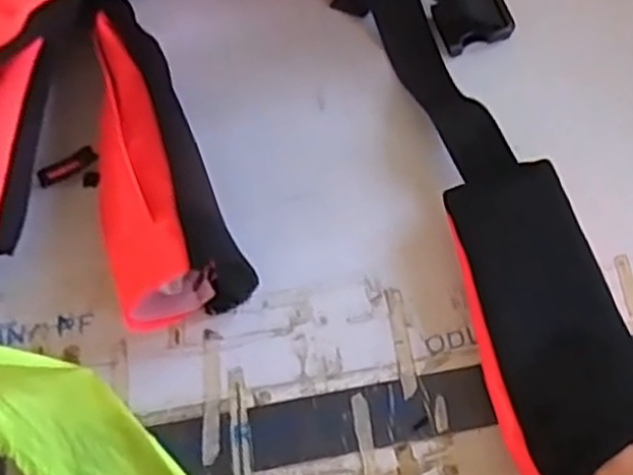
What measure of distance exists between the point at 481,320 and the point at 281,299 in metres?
0.13

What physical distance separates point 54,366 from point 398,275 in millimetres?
207

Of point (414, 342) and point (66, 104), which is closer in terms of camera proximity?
point (414, 342)

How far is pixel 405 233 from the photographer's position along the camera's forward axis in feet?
1.63

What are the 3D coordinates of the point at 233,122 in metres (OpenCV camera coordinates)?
(-0.054, -0.080, 0.552)

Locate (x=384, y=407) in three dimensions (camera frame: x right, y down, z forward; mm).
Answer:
(42, 103, 449)

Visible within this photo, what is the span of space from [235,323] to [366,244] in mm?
97

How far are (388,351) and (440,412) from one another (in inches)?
2.02

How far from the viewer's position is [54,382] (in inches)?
18.91

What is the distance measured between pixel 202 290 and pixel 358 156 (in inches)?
5.46

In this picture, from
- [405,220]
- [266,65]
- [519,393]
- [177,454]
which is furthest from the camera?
[266,65]

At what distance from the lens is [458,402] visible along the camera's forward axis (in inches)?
17.37

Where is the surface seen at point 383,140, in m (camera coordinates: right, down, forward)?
(0.049, -0.069, 0.530)

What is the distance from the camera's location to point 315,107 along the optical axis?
55.4 centimetres

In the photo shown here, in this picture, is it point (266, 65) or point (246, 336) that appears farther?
point (266, 65)

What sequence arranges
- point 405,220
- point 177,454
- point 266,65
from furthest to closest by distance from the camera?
1. point 266,65
2. point 405,220
3. point 177,454

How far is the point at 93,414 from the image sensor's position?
47.6cm

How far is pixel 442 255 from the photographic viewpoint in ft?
1.60

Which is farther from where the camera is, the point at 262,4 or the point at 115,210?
the point at 262,4

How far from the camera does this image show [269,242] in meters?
0.51

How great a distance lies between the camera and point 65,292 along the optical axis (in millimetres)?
523

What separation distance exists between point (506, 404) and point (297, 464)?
0.423ft

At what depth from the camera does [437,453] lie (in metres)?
0.43
